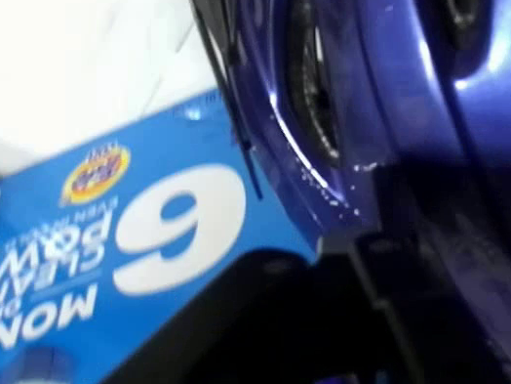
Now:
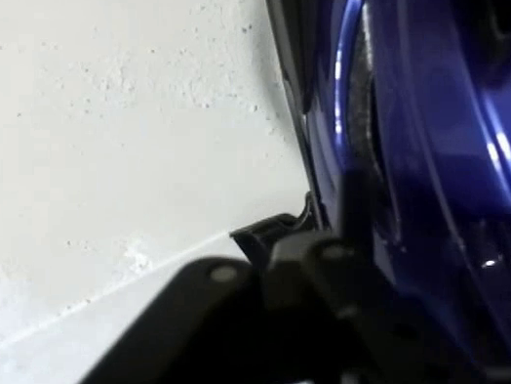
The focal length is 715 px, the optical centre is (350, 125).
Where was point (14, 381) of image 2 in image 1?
out of view
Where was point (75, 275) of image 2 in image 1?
out of view
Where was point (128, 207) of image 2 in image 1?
out of view
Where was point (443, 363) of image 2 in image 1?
on the gripper
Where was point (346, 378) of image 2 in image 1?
on the gripper
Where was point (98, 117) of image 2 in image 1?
out of view
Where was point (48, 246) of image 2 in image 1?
out of view
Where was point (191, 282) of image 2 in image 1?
on the gripper
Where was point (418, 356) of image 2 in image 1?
on the gripper
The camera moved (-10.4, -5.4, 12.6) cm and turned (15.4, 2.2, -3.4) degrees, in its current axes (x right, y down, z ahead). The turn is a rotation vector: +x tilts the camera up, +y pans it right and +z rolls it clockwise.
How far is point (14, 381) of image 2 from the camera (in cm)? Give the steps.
Match in image 1: out of view, so can't triangulate
Estimated depth: about 30.7 cm
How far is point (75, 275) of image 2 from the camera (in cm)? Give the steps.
Match in image 1: out of view, so can't triangulate
Estimated depth: about 28.8 cm
